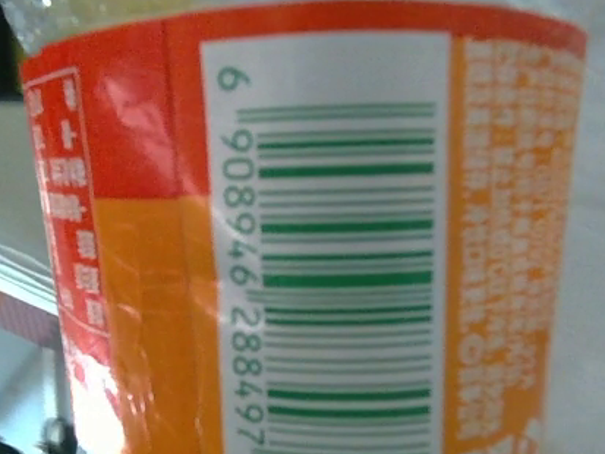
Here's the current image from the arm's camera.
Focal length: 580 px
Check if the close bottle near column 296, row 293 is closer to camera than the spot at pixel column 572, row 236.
yes
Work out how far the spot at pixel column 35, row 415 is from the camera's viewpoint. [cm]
60.6 cm
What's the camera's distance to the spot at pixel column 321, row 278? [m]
0.053 m
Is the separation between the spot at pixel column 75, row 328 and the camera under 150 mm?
yes
